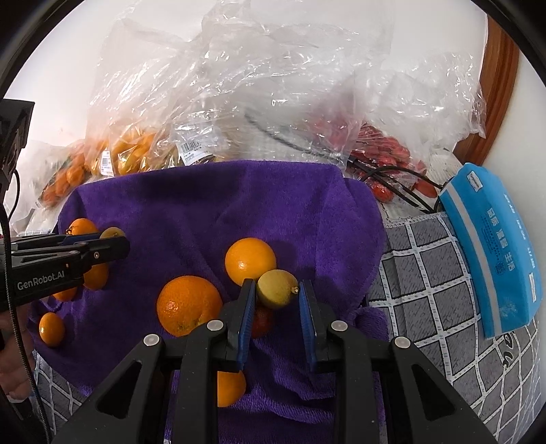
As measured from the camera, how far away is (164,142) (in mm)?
188

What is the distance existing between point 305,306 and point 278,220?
0.087 m

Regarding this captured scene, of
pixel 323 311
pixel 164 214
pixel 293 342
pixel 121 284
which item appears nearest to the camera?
pixel 323 311

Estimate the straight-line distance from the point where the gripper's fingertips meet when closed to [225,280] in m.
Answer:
0.040

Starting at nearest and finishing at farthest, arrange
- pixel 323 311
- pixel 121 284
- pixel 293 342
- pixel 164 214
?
pixel 323 311, pixel 293 342, pixel 121 284, pixel 164 214

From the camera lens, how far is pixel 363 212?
0.143 meters

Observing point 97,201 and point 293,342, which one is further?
point 97,201

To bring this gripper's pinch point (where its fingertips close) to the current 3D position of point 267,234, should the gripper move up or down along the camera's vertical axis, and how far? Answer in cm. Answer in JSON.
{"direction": "up", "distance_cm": 3.5}

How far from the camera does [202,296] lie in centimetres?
10.9

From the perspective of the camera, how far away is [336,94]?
0.130 metres

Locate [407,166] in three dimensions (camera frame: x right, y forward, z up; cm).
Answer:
(14.3, 19.1, 7.2)

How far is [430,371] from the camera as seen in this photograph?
1.81 inches

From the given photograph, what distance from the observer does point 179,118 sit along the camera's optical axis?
180 mm

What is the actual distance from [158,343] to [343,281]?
10.5 cm

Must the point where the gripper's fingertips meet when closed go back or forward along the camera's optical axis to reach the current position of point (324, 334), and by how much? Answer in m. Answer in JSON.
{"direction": "back", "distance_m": 0.057}

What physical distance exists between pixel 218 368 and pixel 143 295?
4.36 inches

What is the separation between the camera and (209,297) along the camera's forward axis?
112mm

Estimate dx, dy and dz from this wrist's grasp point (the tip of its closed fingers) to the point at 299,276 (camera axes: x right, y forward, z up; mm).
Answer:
(14, 16, 6)

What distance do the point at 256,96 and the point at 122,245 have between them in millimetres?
164

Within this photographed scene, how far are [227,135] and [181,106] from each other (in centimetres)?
6.5

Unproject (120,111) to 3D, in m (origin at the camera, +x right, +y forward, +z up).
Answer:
(-0.214, 0.190, 0.165)

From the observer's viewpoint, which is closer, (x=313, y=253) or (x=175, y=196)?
(x=313, y=253)

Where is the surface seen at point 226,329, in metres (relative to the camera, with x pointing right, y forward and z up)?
(-0.020, 0.076, -0.039)

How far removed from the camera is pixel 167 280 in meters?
0.145

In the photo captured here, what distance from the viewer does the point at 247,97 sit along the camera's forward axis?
0.151m

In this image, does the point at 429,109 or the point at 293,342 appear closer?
the point at 293,342

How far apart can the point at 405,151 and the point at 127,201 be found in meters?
0.318
